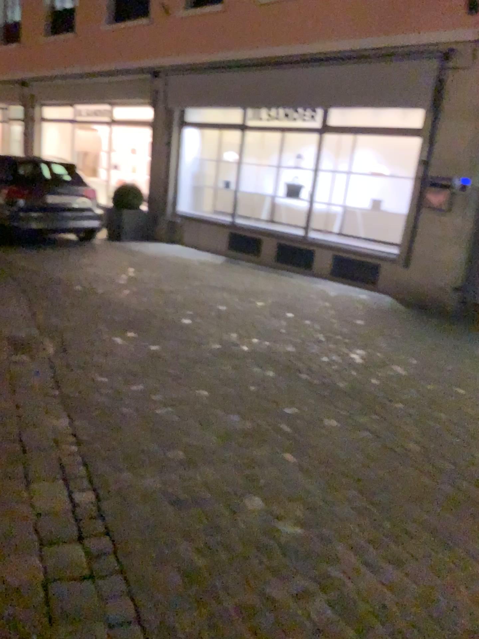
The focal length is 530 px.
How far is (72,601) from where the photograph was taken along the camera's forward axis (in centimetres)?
173

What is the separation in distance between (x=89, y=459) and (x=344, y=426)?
147 centimetres

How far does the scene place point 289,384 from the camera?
3762 millimetres

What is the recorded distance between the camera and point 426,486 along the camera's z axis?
2564 millimetres

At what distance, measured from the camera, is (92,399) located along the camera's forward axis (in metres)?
3.25

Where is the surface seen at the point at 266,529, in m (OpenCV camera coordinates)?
(0.11, 0.88, 2.17)

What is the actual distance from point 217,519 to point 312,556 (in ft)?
1.37

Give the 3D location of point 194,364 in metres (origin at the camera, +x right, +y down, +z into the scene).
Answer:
(-0.33, 0.39, 4.00)

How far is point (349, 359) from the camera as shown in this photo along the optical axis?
173 inches

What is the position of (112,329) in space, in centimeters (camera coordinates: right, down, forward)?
(-110, 15, 464)

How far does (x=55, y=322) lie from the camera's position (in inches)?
185

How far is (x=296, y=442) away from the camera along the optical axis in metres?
2.93

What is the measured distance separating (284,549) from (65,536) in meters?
0.84

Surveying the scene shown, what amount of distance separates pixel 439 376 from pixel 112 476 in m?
2.75

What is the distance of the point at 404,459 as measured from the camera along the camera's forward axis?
111 inches

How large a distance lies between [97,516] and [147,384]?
145 cm

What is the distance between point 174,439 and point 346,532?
1.05m

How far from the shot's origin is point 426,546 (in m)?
2.12
